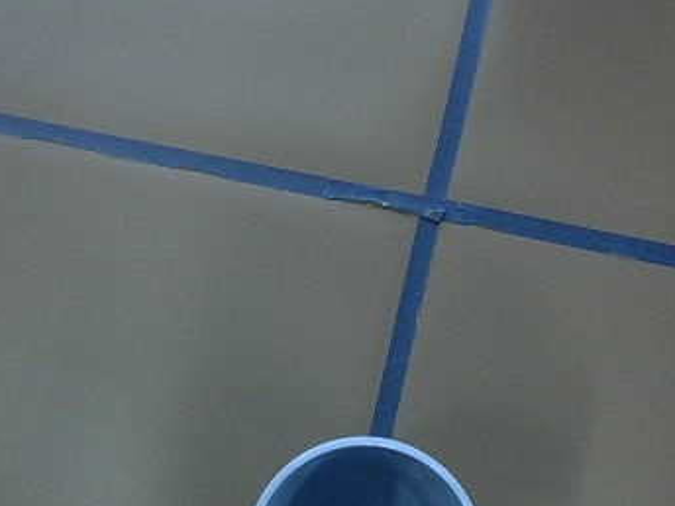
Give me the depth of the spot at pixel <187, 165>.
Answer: 42.6 centimetres.
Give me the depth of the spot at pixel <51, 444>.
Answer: 40.7 centimetres.
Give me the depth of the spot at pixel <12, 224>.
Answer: 42.8 centimetres.
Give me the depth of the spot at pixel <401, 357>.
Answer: 40.4 centimetres.
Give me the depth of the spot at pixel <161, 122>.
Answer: 43.2 centimetres.
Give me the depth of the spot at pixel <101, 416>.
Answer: 40.8 centimetres.
